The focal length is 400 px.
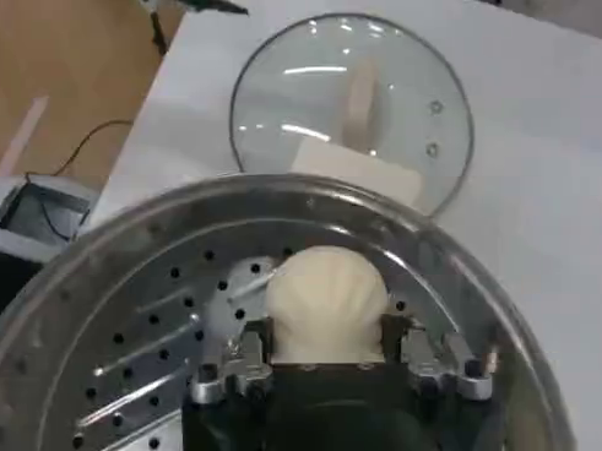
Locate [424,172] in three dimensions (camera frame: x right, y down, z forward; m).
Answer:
(0.137, -0.059, 0.441)

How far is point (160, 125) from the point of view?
467mm

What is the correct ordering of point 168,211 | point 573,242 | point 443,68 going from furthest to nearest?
point 443,68 → point 573,242 → point 168,211

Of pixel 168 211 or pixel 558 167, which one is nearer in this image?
pixel 168 211

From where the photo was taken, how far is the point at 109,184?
1.466 ft

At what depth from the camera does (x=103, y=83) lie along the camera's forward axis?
4.320 ft

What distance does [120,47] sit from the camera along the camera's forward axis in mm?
1362

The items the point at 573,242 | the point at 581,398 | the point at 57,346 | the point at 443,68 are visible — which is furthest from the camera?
the point at 443,68

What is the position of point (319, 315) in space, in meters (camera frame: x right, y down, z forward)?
(0.009, 0.043, 0.189)

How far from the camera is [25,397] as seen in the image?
0.222 m

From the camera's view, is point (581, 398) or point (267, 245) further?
point (581, 398)

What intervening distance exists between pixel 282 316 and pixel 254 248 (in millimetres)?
87

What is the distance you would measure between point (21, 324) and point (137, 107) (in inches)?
49.26

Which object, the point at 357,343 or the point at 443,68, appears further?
the point at 443,68

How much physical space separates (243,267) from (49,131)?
1283 mm

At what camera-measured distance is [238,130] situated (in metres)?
0.464

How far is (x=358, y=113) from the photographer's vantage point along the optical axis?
0.407m

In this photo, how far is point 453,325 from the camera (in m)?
0.236

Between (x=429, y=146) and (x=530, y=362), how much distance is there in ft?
0.967

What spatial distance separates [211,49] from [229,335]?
0.379 metres

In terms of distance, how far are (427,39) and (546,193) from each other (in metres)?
0.236

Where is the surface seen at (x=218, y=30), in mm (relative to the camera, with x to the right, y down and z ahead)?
(-103, -245, 505)

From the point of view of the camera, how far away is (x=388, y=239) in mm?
228
